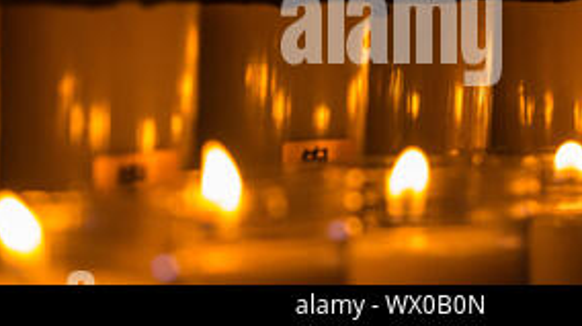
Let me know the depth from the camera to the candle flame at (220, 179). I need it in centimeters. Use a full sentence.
Looking through the camera, the candle flame at (220, 179) is about 59.4 centimeters away.
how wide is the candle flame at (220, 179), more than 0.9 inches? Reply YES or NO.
NO
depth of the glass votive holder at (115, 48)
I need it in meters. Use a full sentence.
Along the camera's viewing axis, the glass votive holder at (115, 48) is 0.622 meters out.
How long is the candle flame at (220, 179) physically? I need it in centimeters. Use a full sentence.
The true length of the candle flame at (220, 179), not its pixel size, is 2.3 centimeters.
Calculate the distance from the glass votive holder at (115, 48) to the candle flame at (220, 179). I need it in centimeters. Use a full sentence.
The 3D distance between the glass votive holder at (115, 48) and the candle flame at (220, 179) comes to 6.1 centimeters.
